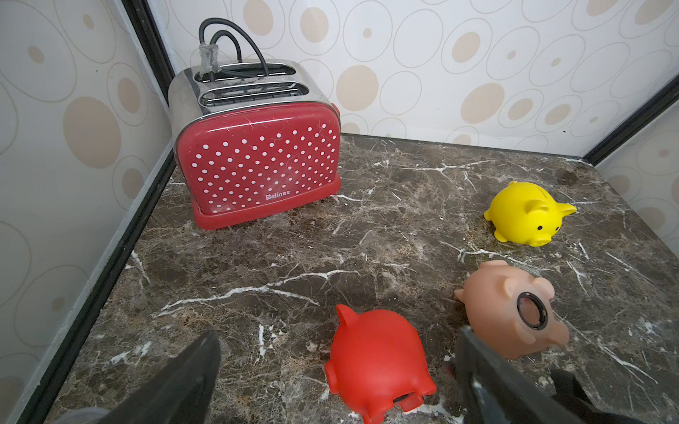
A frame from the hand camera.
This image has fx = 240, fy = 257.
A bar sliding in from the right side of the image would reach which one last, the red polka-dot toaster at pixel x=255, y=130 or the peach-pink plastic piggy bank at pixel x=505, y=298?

the red polka-dot toaster

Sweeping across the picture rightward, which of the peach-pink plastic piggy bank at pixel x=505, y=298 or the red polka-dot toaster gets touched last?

the peach-pink plastic piggy bank

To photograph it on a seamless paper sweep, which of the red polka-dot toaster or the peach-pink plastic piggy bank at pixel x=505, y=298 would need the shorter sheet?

the peach-pink plastic piggy bank

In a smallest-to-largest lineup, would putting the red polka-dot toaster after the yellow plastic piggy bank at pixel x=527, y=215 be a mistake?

no

